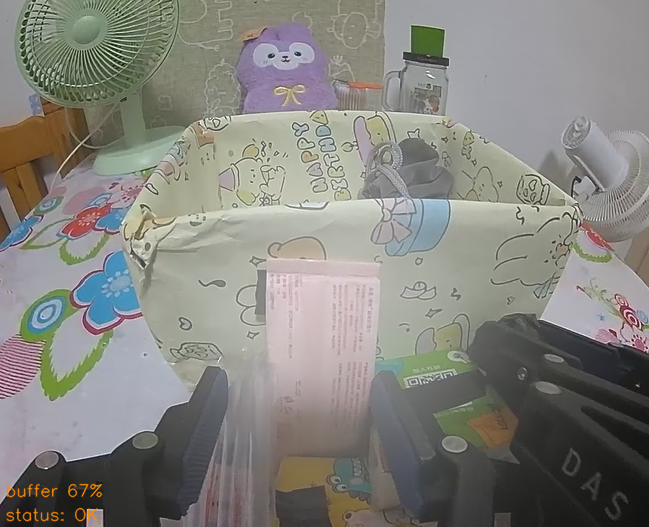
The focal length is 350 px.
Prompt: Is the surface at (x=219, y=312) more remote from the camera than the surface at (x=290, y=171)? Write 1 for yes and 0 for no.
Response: 0

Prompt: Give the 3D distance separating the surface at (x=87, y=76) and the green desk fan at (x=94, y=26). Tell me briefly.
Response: ~0.066 meters

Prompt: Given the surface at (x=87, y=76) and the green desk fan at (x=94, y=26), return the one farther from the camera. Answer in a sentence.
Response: My answer is the surface at (x=87, y=76).

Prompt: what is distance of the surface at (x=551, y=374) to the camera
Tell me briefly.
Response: Looks like 0.083 meters.

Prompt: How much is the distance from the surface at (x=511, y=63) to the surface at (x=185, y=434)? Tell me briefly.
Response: About 0.817 meters, straight-line.

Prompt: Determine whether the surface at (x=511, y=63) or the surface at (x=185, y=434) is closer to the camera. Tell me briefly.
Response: the surface at (x=185, y=434)

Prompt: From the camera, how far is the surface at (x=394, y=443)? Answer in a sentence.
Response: It's roughly 0.084 meters from the lens.

